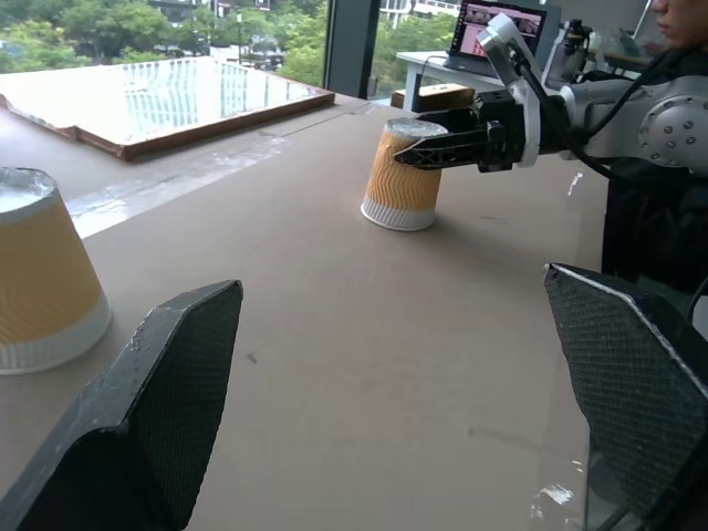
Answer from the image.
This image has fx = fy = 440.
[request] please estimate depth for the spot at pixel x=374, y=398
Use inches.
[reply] 9.0 in, roughly.
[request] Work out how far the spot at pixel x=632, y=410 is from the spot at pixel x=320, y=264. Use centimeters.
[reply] 26.4 cm or so.
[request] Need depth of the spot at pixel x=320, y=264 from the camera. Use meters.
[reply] The spot at pixel x=320, y=264 sits about 0.324 m away.
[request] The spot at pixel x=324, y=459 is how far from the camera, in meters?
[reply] About 0.196 m from the camera.
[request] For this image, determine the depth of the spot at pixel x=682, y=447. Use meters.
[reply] 0.060 m, roughly.
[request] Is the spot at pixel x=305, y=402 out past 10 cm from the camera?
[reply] Yes
